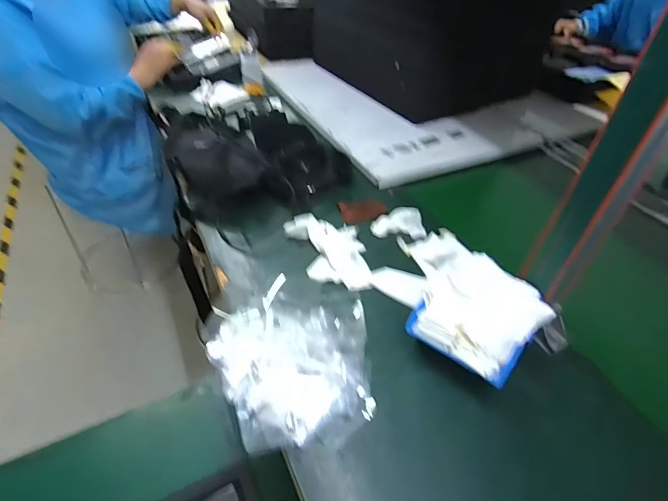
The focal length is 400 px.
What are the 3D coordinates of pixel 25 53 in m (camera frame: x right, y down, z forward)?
(-0.695, -0.444, 0.897)

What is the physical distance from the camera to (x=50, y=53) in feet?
3.437

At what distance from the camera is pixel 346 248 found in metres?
0.653

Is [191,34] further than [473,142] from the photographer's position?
Yes

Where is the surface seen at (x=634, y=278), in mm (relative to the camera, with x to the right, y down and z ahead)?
(670, 62, 899)

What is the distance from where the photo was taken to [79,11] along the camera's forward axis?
1.045 m

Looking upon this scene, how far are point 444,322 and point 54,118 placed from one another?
1.097 m

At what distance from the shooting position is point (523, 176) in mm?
1043

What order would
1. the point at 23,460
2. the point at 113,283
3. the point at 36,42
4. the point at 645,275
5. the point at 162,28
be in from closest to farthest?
the point at 23,460
the point at 645,275
the point at 36,42
the point at 162,28
the point at 113,283

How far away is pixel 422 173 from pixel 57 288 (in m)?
1.528

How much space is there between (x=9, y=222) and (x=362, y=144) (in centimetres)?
183.0

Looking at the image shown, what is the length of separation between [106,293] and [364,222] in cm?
134.1

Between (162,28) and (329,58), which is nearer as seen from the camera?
(329,58)

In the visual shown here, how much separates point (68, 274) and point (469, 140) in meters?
1.588

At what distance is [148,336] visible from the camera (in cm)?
156.6

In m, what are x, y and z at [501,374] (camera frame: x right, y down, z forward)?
(0.187, 0.139, 0.450)

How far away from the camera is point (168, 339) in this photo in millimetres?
1564

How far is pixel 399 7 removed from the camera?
1036 millimetres

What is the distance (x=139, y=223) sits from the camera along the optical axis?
133.4 cm

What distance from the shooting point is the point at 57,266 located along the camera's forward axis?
1.618m

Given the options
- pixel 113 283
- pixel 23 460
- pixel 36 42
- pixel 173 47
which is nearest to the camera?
pixel 23 460

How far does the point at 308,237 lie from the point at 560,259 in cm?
36.5

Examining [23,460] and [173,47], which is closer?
[23,460]
